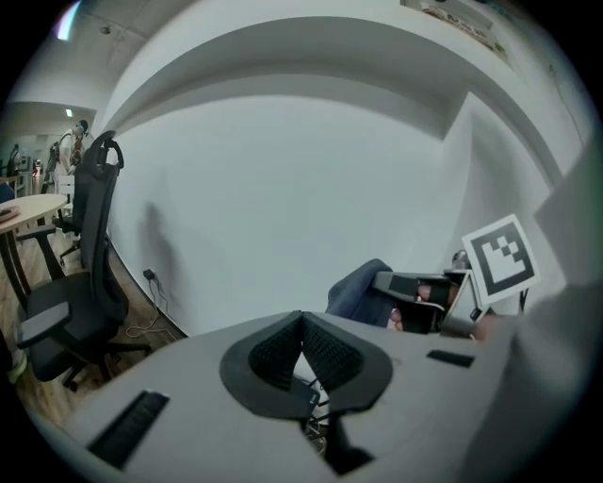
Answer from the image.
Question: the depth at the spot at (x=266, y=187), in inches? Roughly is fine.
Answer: Around 15 inches.

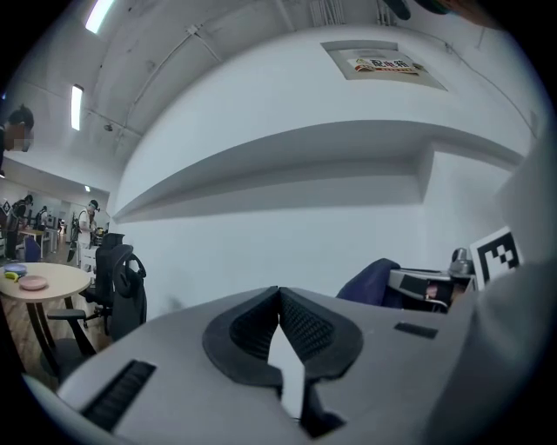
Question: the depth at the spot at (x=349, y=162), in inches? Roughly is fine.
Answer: Around 14 inches.

